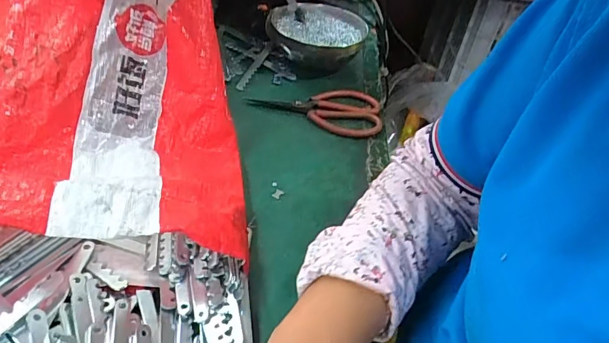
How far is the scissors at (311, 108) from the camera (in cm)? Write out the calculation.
Edge pixels: (247, 103), (380, 103)
True size parallel to the image plane ~ 18.7 cm
Size in the image = 380 - 247 = 133 px
Focal length ~ 440 px
Distance = focal length * true size / size in the image = 440 * 18.7 / 133 = 61.9 cm
